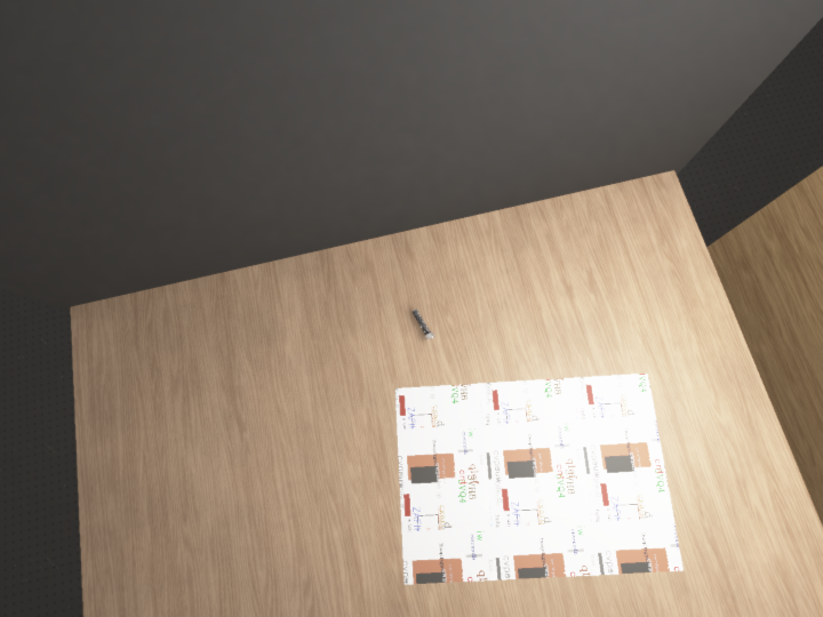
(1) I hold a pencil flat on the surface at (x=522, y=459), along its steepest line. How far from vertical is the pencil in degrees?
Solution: 90
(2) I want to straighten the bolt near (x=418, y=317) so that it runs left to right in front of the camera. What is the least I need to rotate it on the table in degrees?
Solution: 60
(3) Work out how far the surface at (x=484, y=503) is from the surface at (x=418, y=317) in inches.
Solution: 8.8
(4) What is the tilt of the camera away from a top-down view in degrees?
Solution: 15
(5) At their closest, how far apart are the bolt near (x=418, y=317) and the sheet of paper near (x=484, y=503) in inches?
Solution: 2.1
